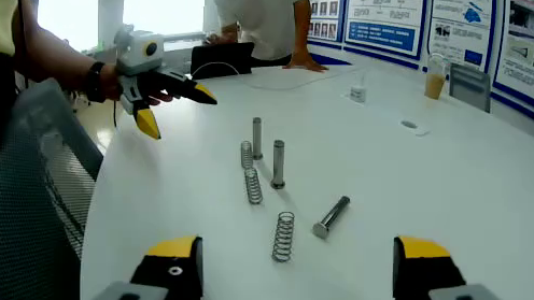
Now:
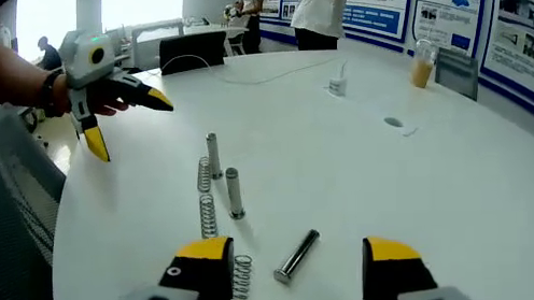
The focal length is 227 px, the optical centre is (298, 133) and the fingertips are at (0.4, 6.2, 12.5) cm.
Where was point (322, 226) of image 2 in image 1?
[351, 196]
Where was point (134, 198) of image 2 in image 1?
[178, 173]
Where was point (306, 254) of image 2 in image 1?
[338, 215]
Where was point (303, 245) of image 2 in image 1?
[336, 206]
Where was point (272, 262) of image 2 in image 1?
[310, 221]
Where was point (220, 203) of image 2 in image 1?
[262, 177]
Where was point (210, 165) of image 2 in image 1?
[251, 147]
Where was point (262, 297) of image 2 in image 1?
[302, 248]
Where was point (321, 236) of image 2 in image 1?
[351, 202]
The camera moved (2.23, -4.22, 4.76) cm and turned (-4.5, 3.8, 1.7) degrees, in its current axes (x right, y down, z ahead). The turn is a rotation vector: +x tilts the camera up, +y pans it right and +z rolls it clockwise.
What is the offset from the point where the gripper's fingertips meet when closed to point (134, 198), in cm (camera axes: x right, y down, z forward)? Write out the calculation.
Same point in image 1: (178, 173)
Lens distortion: too large to triangulate
Estimated depth ≈ 21.1 cm
Right of the camera ≈ -19.7 cm
Down from the camera ≈ 7.8 cm
Offset = (right, down, depth) - fingertips = (-19.7, 7.8, 21.1) - (0.4, 6.2, 12.5) = (-20.1, 1.6, 8.6) cm
Would the fingertips close on that exact spot? no
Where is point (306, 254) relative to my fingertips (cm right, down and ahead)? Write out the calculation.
Same point in image 1: (338, 215)
Lens distortion: too large to triangulate
Estimated depth ≈ 18.7 cm
Right of the camera ≈ 0.7 cm
Down from the camera ≈ 11.1 cm
Offset = (right, down, depth) - fingertips = (0.7, 11.1, 18.7) - (0.4, 6.2, 12.5) = (0.3, 4.9, 6.2) cm
Would the fingertips close on that exact spot? no
